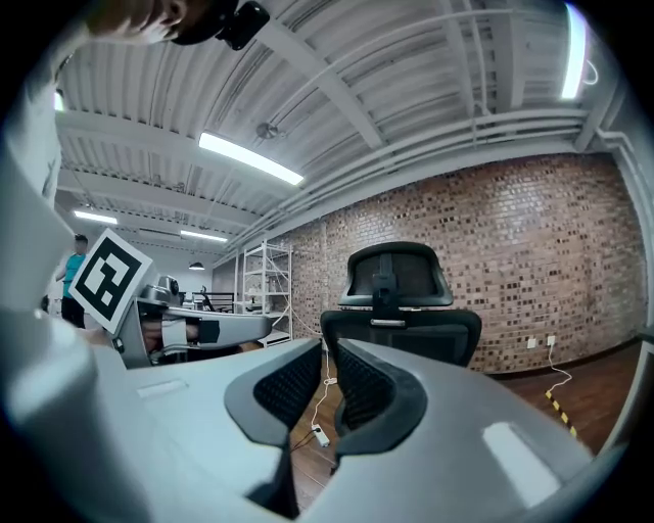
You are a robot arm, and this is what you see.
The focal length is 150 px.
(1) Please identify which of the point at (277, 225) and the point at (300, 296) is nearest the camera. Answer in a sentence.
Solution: It looks like the point at (300, 296) is nearer.
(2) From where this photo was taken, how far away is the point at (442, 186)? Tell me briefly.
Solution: Roughly 1.51 metres.
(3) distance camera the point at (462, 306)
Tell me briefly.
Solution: Approximately 1.29 metres.
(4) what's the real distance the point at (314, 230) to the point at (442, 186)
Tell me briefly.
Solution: Approximately 2.13 metres.
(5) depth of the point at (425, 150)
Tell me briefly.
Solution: About 1.35 metres.
